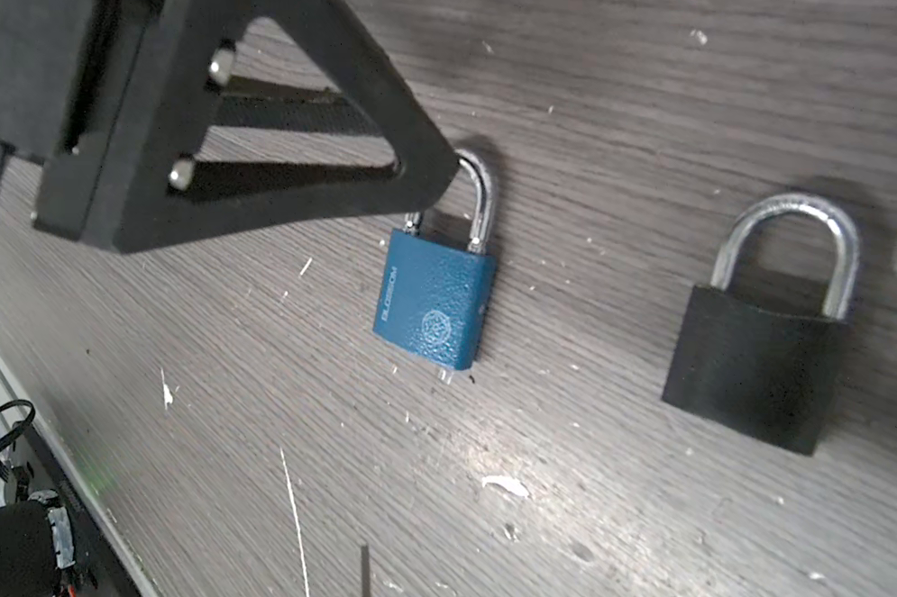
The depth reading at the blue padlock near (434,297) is 7.5 inches.
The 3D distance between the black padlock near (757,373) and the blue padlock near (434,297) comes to 3.5 inches.
